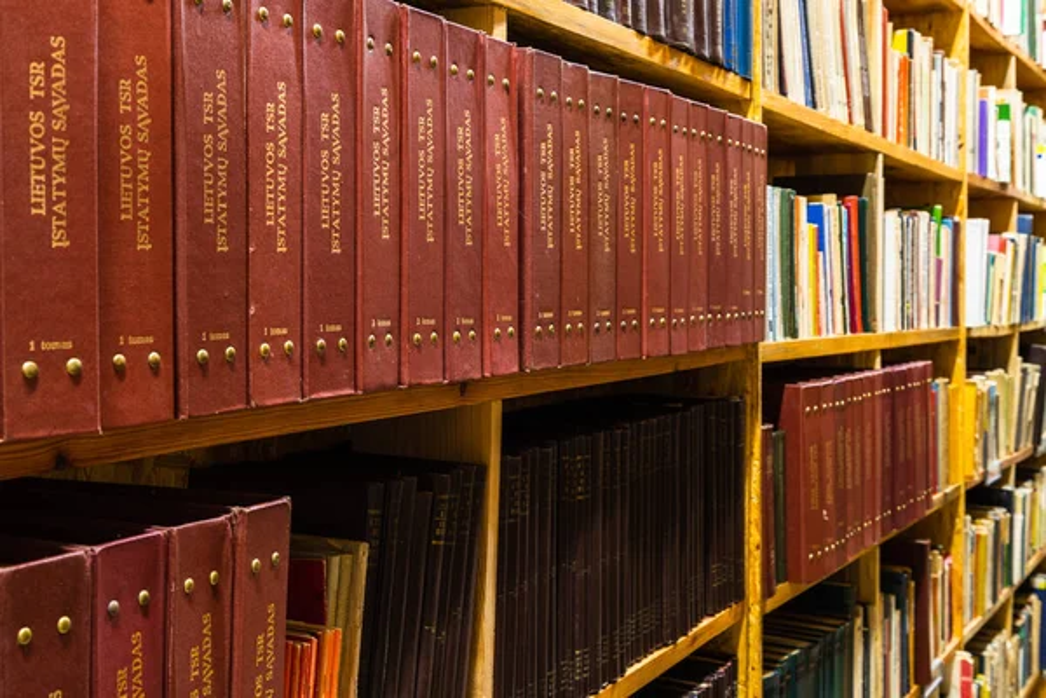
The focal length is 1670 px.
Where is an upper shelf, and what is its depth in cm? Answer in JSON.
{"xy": [844, 140], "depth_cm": 379.6}
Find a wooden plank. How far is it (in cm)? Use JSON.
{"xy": [851, 344], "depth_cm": 380.1}
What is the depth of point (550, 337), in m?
2.698
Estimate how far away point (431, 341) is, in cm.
248.5
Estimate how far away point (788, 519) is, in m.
3.516
